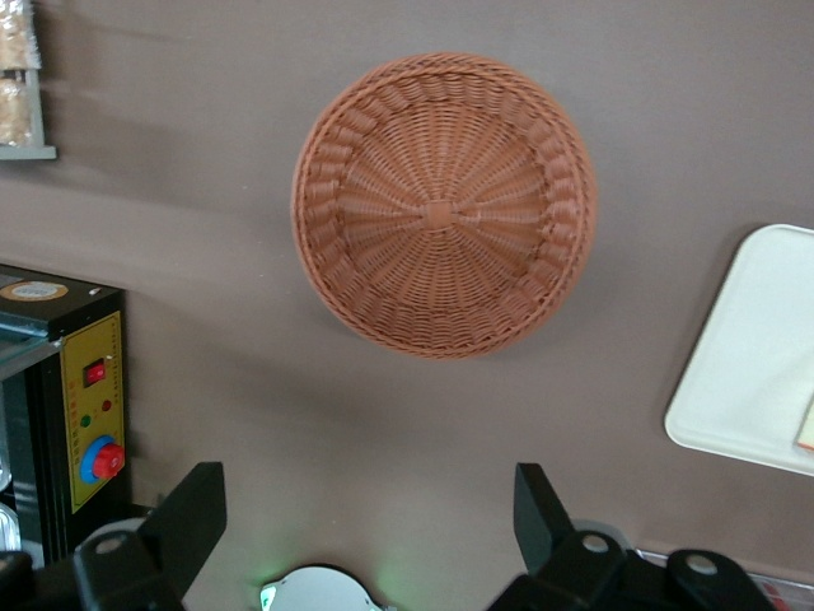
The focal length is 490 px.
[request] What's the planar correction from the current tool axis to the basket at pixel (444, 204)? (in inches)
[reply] right: 2.0 in; up: 4.1 in
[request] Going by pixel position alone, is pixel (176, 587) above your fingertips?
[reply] no
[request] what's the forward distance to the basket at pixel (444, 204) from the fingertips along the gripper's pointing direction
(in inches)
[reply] 14.6 in
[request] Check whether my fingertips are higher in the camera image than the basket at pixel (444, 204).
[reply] no
